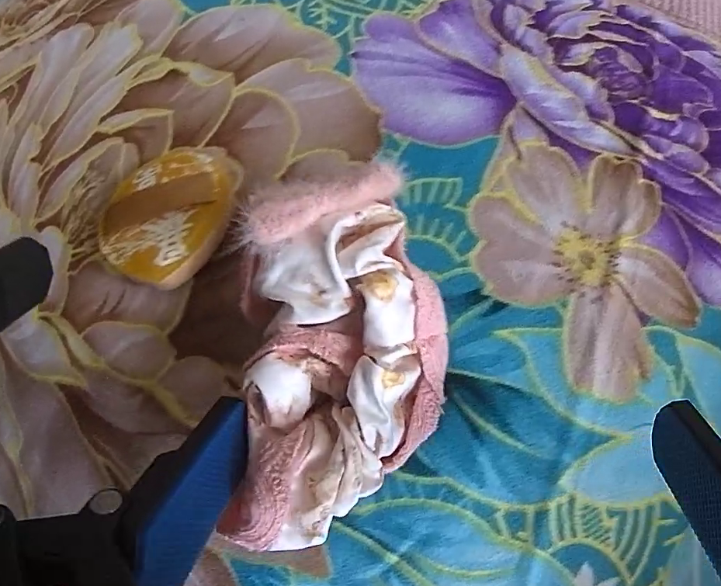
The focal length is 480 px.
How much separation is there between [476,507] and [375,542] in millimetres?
31

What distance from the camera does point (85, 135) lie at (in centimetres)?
18.6

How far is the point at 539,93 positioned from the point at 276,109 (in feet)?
0.348

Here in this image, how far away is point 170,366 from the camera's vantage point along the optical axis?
0.486ft

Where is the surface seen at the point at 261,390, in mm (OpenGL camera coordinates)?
(-24, -23, -111)

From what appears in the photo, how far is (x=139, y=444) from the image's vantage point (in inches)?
5.60

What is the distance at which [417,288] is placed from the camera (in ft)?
0.383

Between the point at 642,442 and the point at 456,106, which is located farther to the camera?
the point at 456,106

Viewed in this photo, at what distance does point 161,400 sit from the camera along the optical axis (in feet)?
0.476

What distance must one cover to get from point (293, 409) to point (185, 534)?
0.136 ft

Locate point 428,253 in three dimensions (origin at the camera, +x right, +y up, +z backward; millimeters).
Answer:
(22, 13, -152)

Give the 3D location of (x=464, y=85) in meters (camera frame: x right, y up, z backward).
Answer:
(0.039, 0.082, -0.174)

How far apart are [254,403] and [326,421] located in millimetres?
18

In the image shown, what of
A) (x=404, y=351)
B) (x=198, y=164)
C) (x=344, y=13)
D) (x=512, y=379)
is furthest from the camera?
(x=344, y=13)

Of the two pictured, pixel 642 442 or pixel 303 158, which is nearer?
pixel 642 442

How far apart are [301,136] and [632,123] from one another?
0.132 meters

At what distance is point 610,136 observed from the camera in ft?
0.524

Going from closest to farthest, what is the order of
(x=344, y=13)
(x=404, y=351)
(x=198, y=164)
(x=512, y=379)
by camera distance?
(x=404, y=351) → (x=512, y=379) → (x=198, y=164) → (x=344, y=13)

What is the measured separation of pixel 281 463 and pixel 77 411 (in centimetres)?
9.5

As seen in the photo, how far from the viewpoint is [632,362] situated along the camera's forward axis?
13.2 centimetres

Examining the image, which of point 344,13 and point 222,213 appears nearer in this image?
point 222,213

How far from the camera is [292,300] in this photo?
0.118m

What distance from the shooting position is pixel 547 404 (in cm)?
13.3
